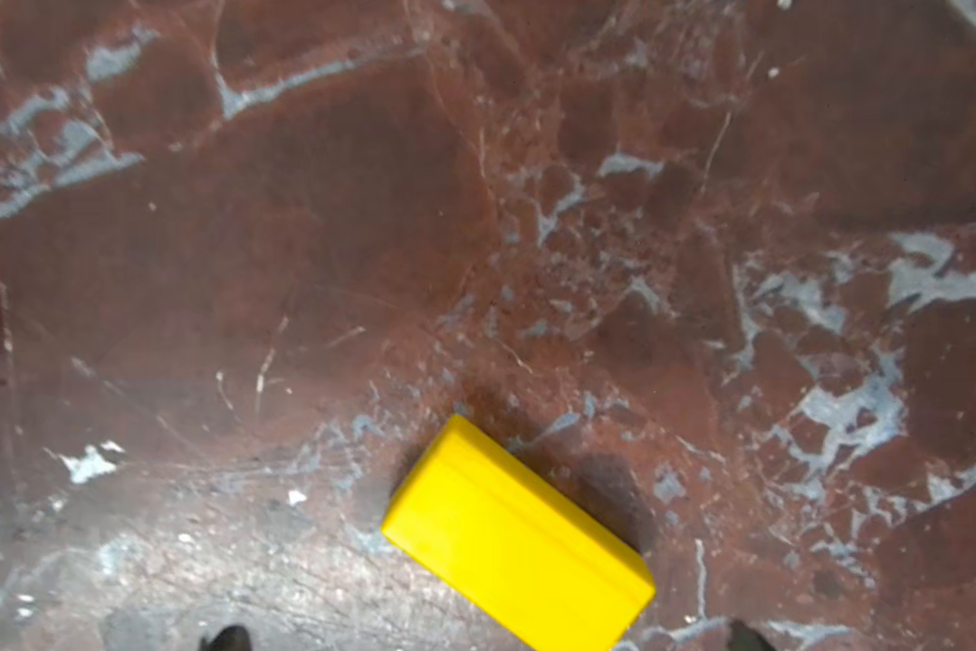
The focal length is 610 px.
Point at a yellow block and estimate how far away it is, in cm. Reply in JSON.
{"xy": [477, 517], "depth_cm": 14.0}
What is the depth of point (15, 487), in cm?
15.3
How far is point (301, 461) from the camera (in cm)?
15.3
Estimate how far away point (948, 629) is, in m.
0.159
